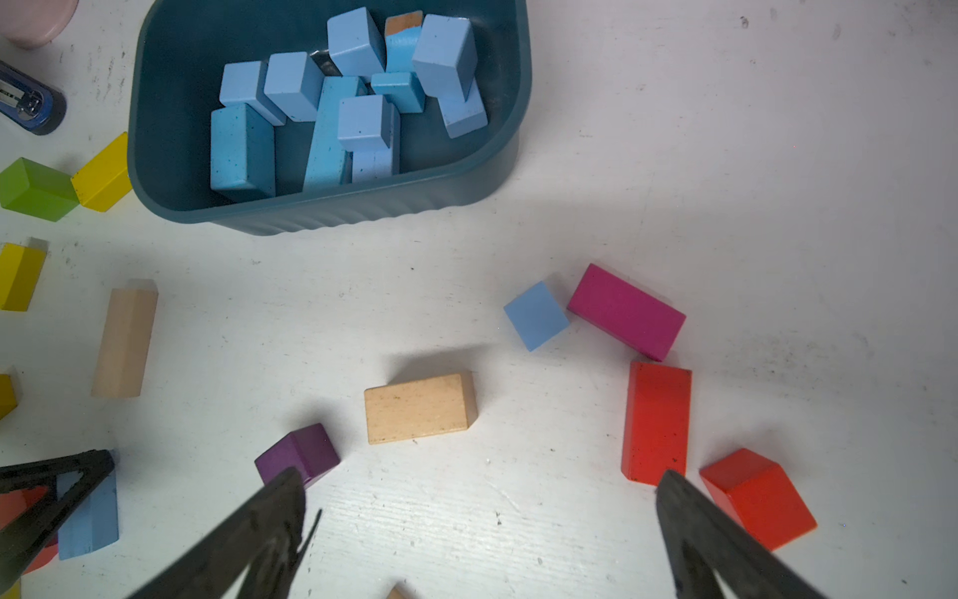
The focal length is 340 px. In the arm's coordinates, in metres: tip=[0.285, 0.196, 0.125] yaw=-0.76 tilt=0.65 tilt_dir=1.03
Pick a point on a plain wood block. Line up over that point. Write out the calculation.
Plain wood block: pixel (420, 408)
Spot straight below the gripper: (511, 419)
Offset right in the image ~ -0.049 m
Offset up in the image ~ 0.008 m
Image right, in the arm's axes = (cos(yaw), sin(yaw)) = (cos(-0.76), sin(-0.76)) = (0.725, -0.689)
Image up, in the arm's axes = (-sin(yaw), cos(yaw)) = (0.689, 0.725)
Move = offset right * image right + offset up * image up = -0.049 * (0.725, -0.689) + 0.008 * (0.689, 0.725) = (-0.030, 0.040) m
Goal = tip + move = (0.285, 0.196) + (-0.030, 0.040) = (0.255, 0.236) m
Length of the move = sqrt((-0.030)**2 + 0.040**2) = 0.050 m
Already lined up (within 0.02 m)? 0.050 >= 0.02, so no
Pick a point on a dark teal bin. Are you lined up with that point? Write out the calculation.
Dark teal bin: pixel (194, 36)
Spot straight below the gripper: (511, 419)
Offset right in the image ~ -0.222 m
Offset up in the image ~ 0.243 m
Image right, in the arm's axes = (cos(yaw), sin(yaw)) = (cos(-0.76), sin(-0.76)) = (0.725, -0.689)
Image up, in the arm's axes = (-sin(yaw), cos(yaw)) = (0.689, 0.725)
Move = offset right * image right + offset up * image up = -0.222 * (0.725, -0.689) + 0.243 * (0.689, 0.725) = (0.006, 0.329) m
Goal = tip + move = (0.285, 0.196) + (0.006, 0.329) = (0.291, 0.525) m
Length of the move = sqrt(0.006**2 + 0.329**2) = 0.329 m
Lined up (within 0.02 m)? 0.329 >= 0.02, so no
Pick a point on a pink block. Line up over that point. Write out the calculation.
Pink block: pixel (620, 308)
Spot straight below the gripper: (511, 419)
Offset right in the image ~ 0.065 m
Offset up in the image ~ 0.063 m
Image right, in the arm's axes = (cos(yaw), sin(yaw)) = (cos(-0.76), sin(-0.76)) = (0.725, -0.689)
Image up, in the arm's axes = (-sin(yaw), cos(yaw)) = (0.689, 0.725)
Move = offset right * image right + offset up * image up = 0.065 * (0.725, -0.689) + 0.063 * (0.689, 0.725) = (0.091, 0.001) m
Goal = tip + move = (0.285, 0.196) + (0.091, 0.001) = (0.376, 0.197) m
Length of the move = sqrt(0.091**2 + 0.001**2) = 0.091 m
Already lined up (within 0.02 m)? 0.091 >= 0.02, so no
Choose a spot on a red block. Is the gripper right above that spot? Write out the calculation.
Red block: pixel (753, 491)
Spot straight below the gripper: (511, 419)
Offset right in the image ~ 0.118 m
Offset up in the image ~ -0.023 m
Image right, in the arm's axes = (cos(yaw), sin(yaw)) = (cos(-0.76), sin(-0.76)) = (0.725, -0.689)
Image up, in the arm's axes = (-sin(yaw), cos(yaw)) = (0.689, 0.725)
Move = offset right * image right + offset up * image up = 0.118 * (0.725, -0.689) + (-0.023) * (0.689, 0.725) = (0.070, -0.098) m
Goal = tip + move = (0.285, 0.196) + (0.070, -0.098) = (0.355, 0.098) m
Length of the move = sqrt(0.070**2 + (-0.098)**2) = 0.120 m
Lined up (within 0.02 m)? 0.120 >= 0.02, so no
